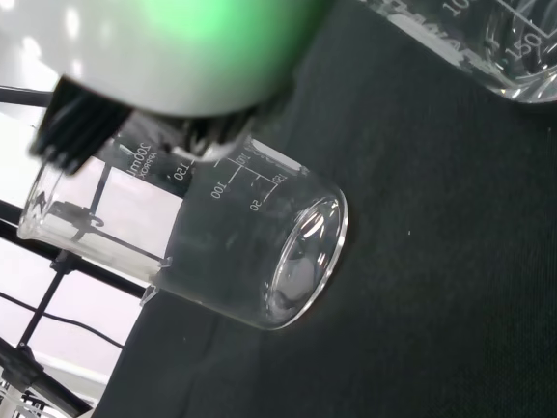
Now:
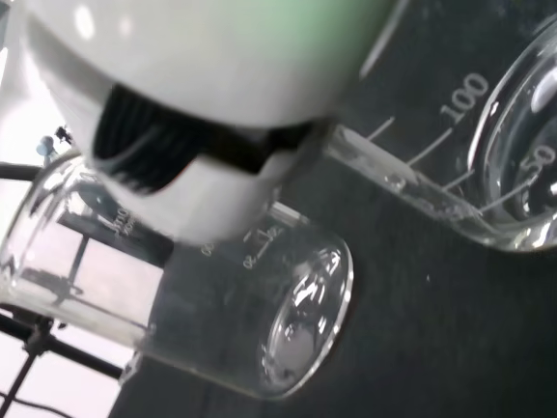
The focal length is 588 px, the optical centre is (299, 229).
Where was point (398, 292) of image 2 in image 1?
[384, 243]
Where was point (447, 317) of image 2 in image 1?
[422, 269]
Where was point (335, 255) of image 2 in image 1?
[333, 202]
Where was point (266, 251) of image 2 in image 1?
[271, 196]
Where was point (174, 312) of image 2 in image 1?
[184, 251]
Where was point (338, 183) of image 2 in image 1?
[343, 132]
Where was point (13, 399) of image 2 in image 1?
[43, 313]
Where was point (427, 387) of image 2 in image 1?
[398, 329]
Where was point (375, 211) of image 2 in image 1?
[372, 164]
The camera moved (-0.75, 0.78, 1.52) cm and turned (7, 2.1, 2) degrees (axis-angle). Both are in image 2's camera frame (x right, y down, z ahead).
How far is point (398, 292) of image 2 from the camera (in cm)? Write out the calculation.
In image 1: (384, 243)
Lens distortion: small
Without the rotation = (384, 243) rotated by (-7, -2.1, -2) degrees = (365, 313)
Disparity in x = 365 − 398 = -33 px
Pixels from centre = 365 − 299 = 66 px
Depth = (focal length × move right − pixels from centre × move ahead) / disparity = (588 × (-0.75) − 66 × 1.52) / (-33) = (-441 − 100.32) / (-33) = -541.32 / (-33) = 16.4 cm
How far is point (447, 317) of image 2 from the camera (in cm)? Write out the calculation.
In image 1: (422, 269)
Lens distortion: small
Without the rotation = (422, 269) rotated by (-7, -2.1, -2) degrees = (404, 338)
Disparity in x = 404 − 447 = -43 px
Pixels from centre = 404 − 299 = 105 px
Depth = (focal length × move right − pixels from centre × move ahead) / disparity = (588 × (-0.75) − 105 × 1.52) / (-43) = (-441 − 159.6) / (-43) = -600.6 / (-43) = 14.0 cm
